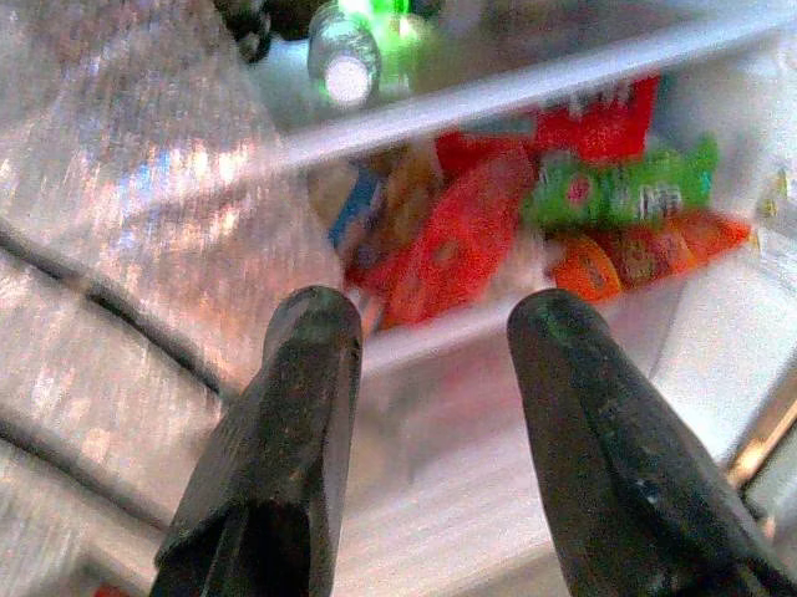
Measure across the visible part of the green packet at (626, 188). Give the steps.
Actual size ≈ 18.4 cm
Endpoints: (522, 203), (712, 177)
Size in pixels = √((712 − 522)² + (203 − 177)²) = 192 px
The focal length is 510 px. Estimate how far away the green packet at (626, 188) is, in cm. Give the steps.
Depth = focal length × actual size / size in pixels = 510 × 18.4 / 192 = 48.9 cm
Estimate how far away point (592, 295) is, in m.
0.518
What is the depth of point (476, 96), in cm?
36.9
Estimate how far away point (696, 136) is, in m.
0.502
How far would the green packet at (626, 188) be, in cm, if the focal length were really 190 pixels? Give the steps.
Depth = focal length × actual size / size in pixels = 190 × 18.4 / 192 = 18.2 cm
